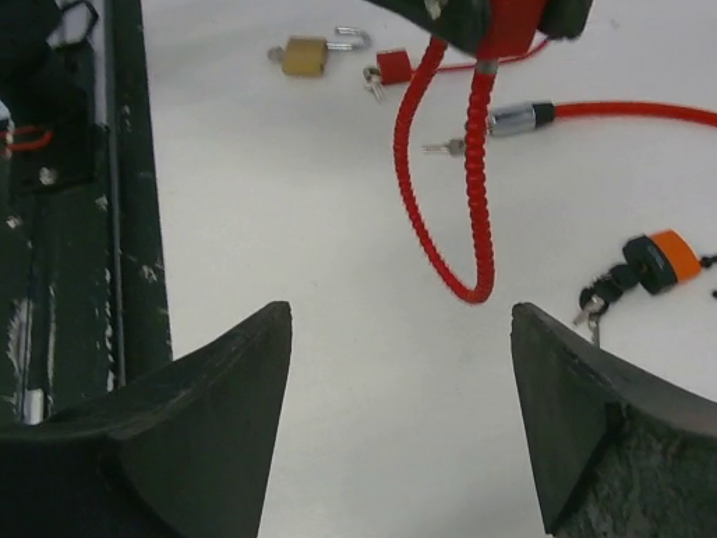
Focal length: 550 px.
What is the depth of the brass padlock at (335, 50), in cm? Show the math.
Real size ~ 9.9 cm
Endpoints: (278, 62), (370, 43)
Size in the image = sqrt((370 - 278)**2 + (62 - 43)**2) = 94 px
Depth = focal length * real size / size in the image = 550 * 9.9 / 94 = 57.9 cm
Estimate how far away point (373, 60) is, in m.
0.560
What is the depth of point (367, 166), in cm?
48.8
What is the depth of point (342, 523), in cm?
33.9
